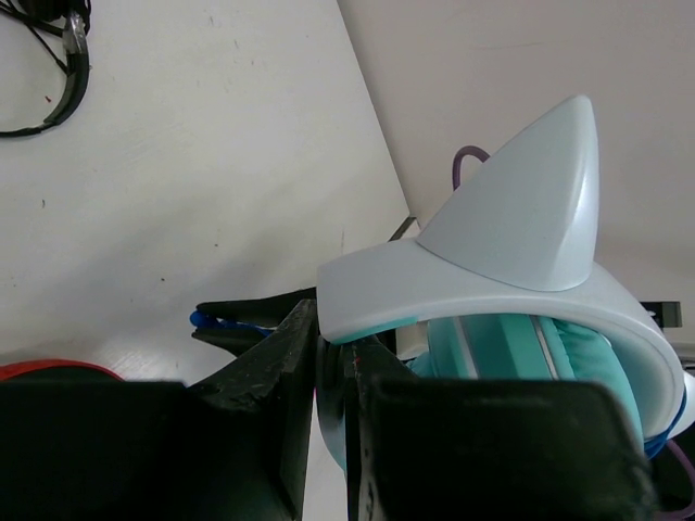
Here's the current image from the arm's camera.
> Check whether pixel [532, 88] lies at a greater depth than pixel [85, 244]. (yes/no)
Yes.
> What depth would a depth sensor at the camera report for pixel [49, 59]? Give it in centimetres.
34.7 cm.
> Looking at this photo, would you say pixel [498, 64] is nearer to the camera than pixel [518, 321]? (yes/no)
No.
> I need the actual distance from pixel [532, 88] to pixel [49, 59], not the on-screen one. Give it in centimetres.
60.4 cm.
> Pixel [20, 302] and pixel [295, 391]: which is further from the camera?
Pixel [20, 302].
> How far is pixel [85, 244] to pixel [518, 321]? Give it in centimetres.
36.4 cm.
> How far apart are pixel [295, 391] and pixel [20, 302] in real space, point to point? Give it in centimetres.
32.8 cm.
